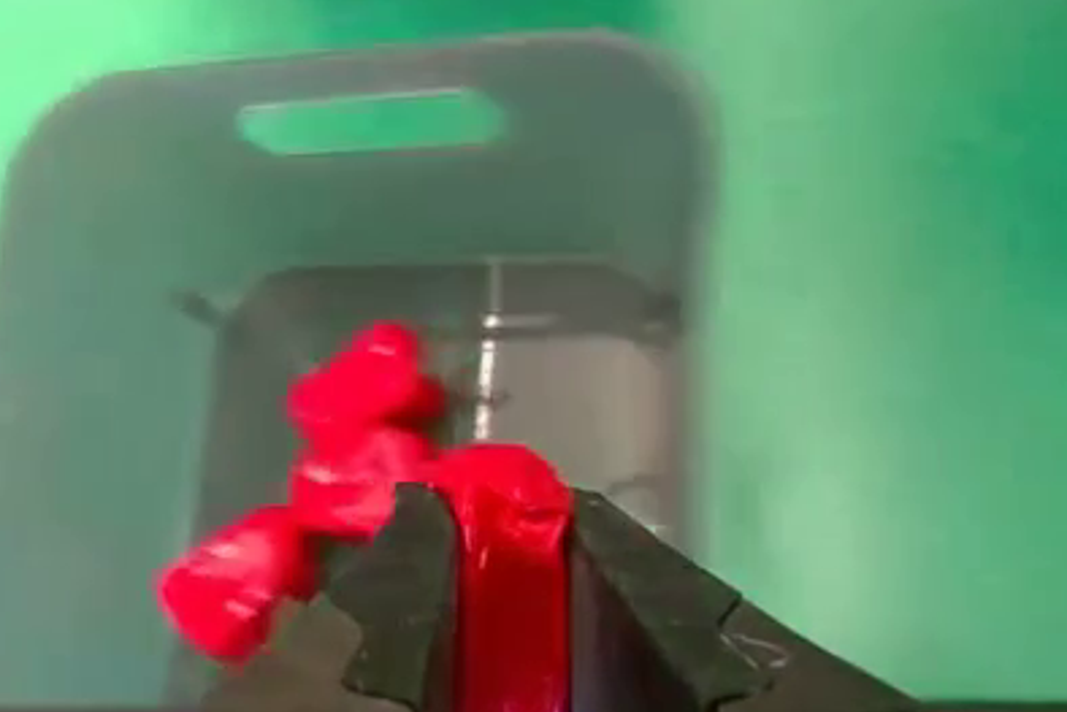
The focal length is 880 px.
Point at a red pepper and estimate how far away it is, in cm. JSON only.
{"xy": [228, 583], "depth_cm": 20.0}
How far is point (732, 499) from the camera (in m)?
0.204
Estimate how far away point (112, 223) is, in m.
0.200
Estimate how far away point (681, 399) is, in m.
0.213
